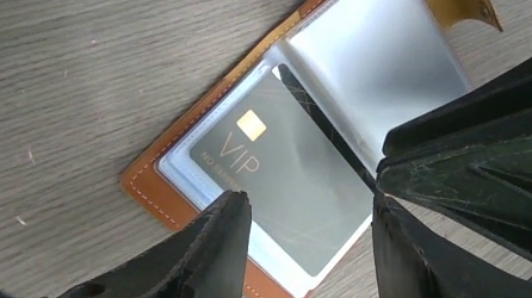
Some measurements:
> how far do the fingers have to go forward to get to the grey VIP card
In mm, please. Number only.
43
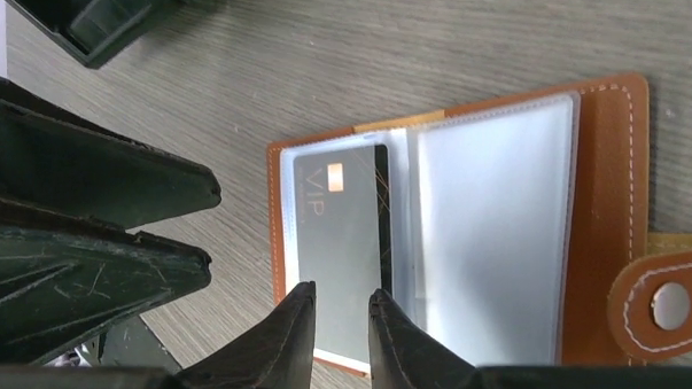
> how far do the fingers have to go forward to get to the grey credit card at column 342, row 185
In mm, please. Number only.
49
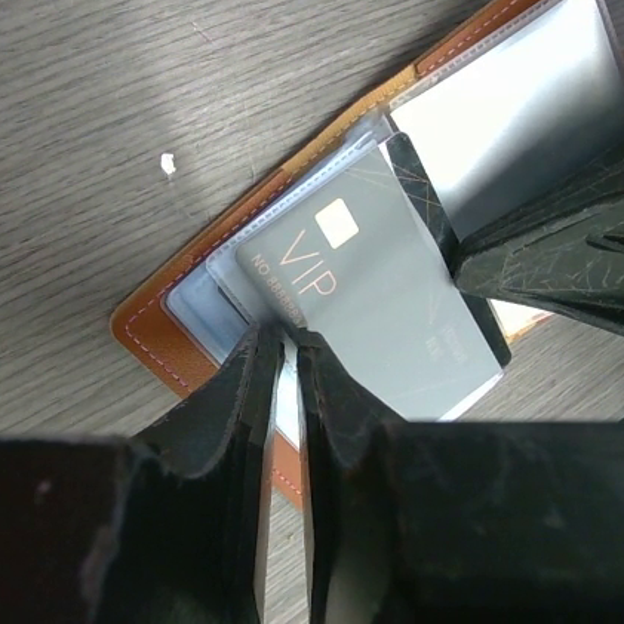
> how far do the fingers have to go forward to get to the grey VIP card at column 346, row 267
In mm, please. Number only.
16
